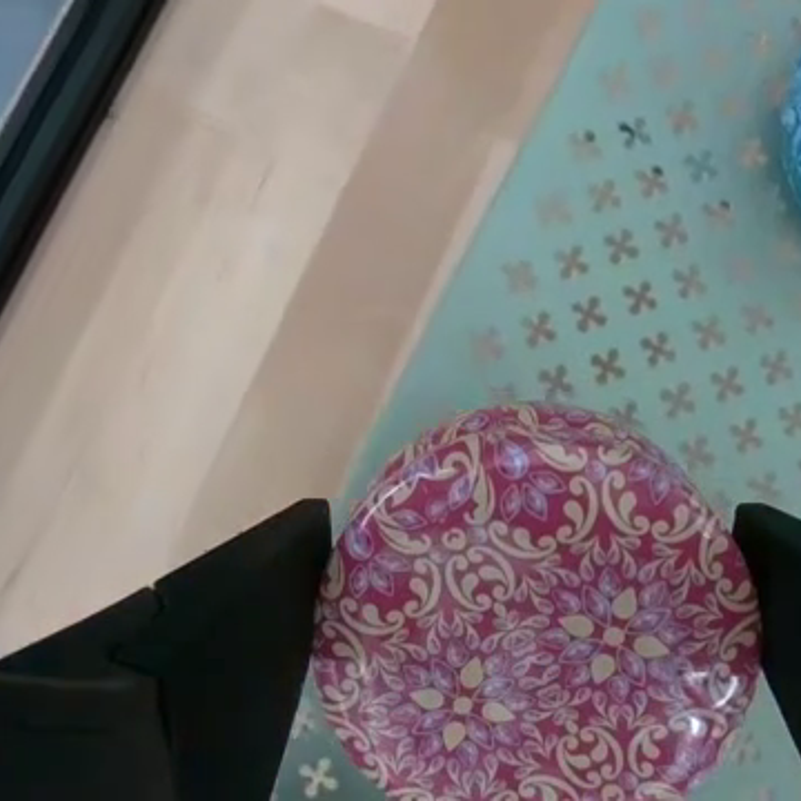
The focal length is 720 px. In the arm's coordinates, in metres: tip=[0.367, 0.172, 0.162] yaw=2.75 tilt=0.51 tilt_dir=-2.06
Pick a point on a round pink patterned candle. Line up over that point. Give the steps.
Round pink patterned candle: pixel (537, 590)
Going straight down, the gripper lands at: (529, 533)
Offset right in the image ≈ -0.001 m
Offset up in the image ≈ -0.007 m
Image right, in the arm's axes = (cos(yaw), sin(yaw)) = (cos(2.75), sin(2.75)) = (-0.924, 0.382)
Image up, in the arm's axes = (-sin(yaw), cos(yaw)) = (-0.382, -0.924)
Move = offset right · image right + offset up · image up = -0.001 · (-0.924, 0.382) + (-0.007) · (-0.382, -0.924) = (0.004, 0.006) m
New position = tip + move = (0.367, 0.172) + (0.004, 0.006) = (0.371, 0.178) m
Distance to move = √(0.004² + 0.006²) = 0.007 m
Lined up to begin with (within 0.02 m)? 0.007 < 0.02, so yes
